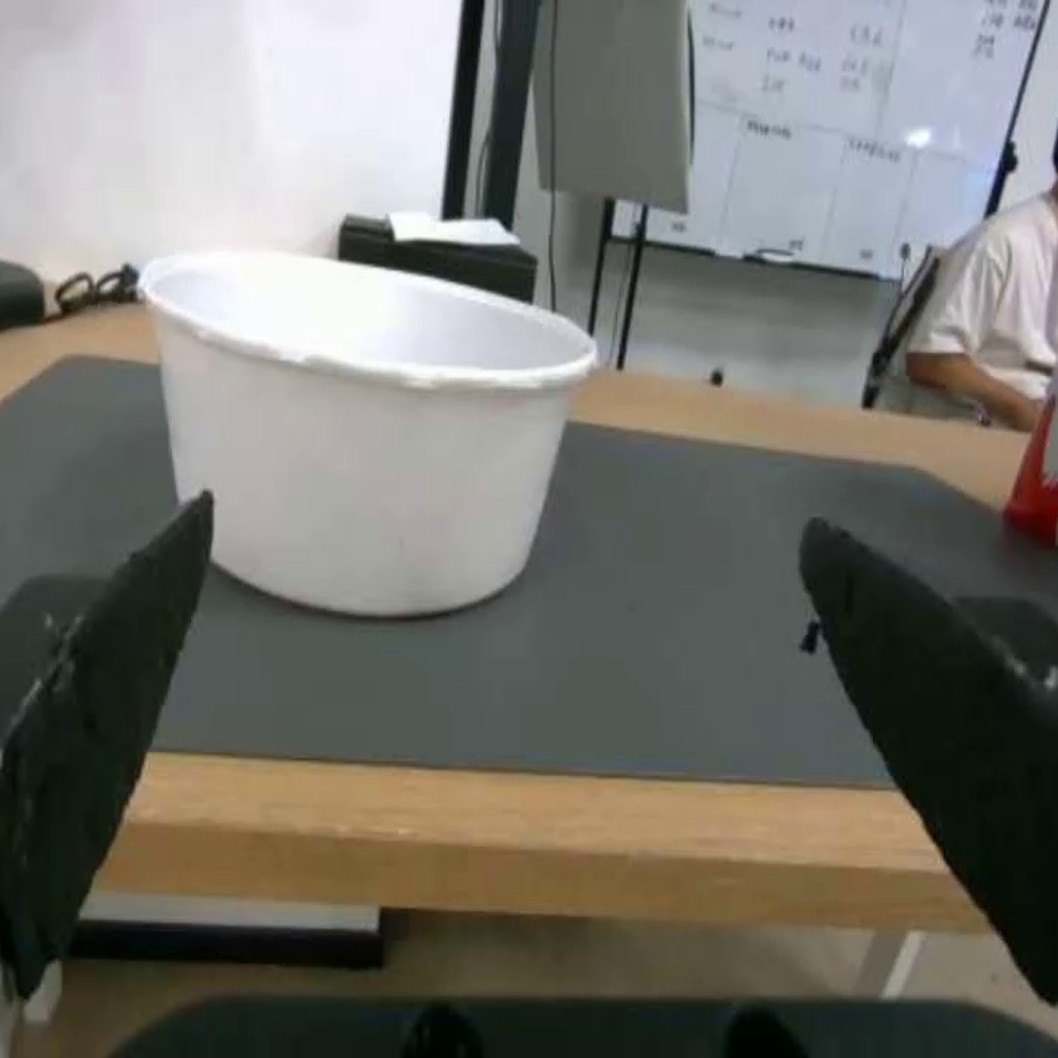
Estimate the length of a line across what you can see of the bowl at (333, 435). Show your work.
True span ≈ 18.5 cm
Endpoints: (165, 404), (551, 476)
Span in the image = √((551 − 165)² + (476 − 404)²) = 393 px
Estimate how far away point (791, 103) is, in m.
2.67
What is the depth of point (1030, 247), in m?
1.81
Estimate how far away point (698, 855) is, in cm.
26.8
